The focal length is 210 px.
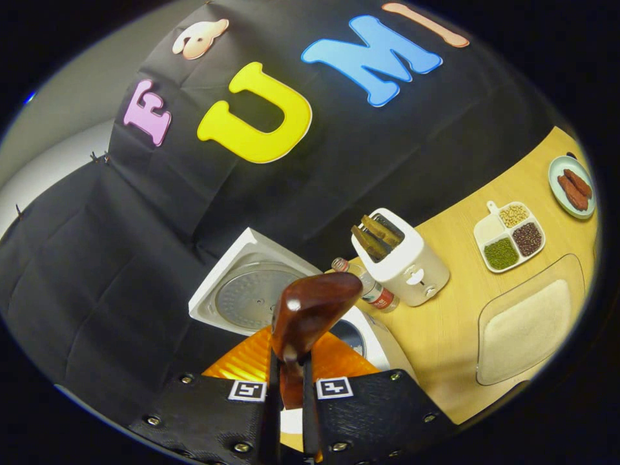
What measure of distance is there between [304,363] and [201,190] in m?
0.780

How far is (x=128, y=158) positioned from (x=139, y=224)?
0.370 meters

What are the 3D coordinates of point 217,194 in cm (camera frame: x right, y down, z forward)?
(-33.3, -16.2, 69.3)

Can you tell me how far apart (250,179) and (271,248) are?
0.444 metres

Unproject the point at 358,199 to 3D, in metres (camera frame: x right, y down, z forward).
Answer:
(0.153, -0.118, 0.633)

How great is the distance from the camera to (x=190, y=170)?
65.8cm

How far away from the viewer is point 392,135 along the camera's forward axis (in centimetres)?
49.2

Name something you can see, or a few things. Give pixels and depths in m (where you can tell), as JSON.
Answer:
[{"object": "open lid", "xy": [251, 297], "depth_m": 0.315}, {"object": "white toaster", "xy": [409, 265], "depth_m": 0.332}, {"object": "water bottle", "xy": [374, 292]}, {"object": "spoon", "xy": [312, 306], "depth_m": 0.068}]

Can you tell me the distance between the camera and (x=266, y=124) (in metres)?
0.518

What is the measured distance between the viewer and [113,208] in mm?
685

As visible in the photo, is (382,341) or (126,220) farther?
(126,220)

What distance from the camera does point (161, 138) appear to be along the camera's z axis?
58.4cm

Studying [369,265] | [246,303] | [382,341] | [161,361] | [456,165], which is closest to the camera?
[382,341]

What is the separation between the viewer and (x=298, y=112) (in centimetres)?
48.9

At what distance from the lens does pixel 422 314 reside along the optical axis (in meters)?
0.378

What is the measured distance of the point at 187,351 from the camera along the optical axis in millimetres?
820

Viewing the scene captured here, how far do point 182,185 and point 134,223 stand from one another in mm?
378
